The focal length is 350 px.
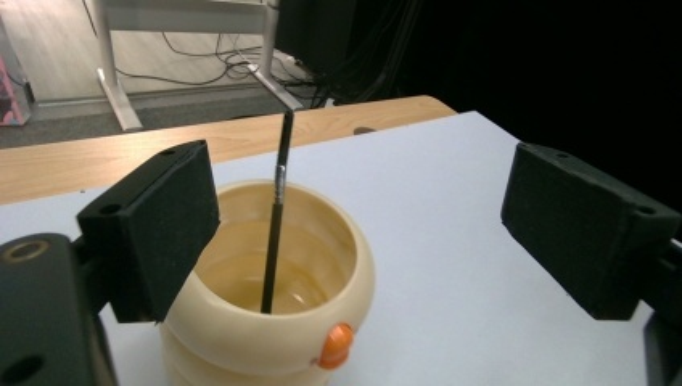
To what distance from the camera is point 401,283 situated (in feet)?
0.947

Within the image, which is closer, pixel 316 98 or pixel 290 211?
pixel 290 211

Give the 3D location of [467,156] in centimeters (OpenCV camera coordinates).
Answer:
(17.9, -5.1, 49.4)

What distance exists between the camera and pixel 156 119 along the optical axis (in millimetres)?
1545

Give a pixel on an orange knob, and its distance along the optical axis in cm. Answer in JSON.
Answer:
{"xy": [336, 344], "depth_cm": 14.1}

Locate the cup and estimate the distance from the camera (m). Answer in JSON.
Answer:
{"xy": [274, 320], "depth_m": 0.134}

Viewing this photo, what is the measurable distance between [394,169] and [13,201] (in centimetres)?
36.0

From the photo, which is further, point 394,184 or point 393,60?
point 393,60

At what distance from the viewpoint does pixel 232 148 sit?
1.338ft

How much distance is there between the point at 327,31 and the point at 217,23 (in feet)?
1.877

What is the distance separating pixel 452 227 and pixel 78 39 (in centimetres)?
239.6

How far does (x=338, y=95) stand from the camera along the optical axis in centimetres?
209.4

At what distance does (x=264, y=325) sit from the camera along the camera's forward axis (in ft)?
0.435

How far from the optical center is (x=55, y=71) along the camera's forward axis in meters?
1.631

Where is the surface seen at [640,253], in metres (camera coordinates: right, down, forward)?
(0.057, 0.012, 0.066)

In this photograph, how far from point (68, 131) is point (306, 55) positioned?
4.219 feet

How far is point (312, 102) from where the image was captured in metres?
2.043

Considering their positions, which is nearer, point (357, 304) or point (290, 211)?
point (357, 304)

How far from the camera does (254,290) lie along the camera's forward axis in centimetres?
23.4
